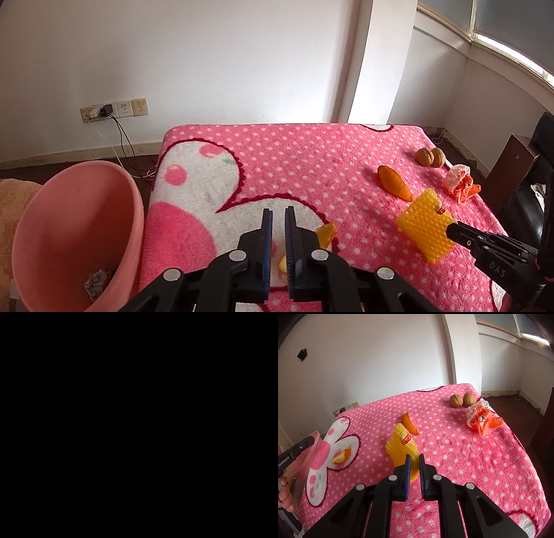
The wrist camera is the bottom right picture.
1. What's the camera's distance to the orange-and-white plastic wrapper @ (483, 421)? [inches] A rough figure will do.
roughly 6in
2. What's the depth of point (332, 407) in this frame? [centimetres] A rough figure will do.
roughly 97cm
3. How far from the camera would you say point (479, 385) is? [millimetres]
roughly 797mm
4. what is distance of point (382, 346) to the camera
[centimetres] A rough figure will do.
roughly 64cm
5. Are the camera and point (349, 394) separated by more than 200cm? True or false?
false
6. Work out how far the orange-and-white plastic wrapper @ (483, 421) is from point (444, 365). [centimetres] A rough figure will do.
roughly 87cm
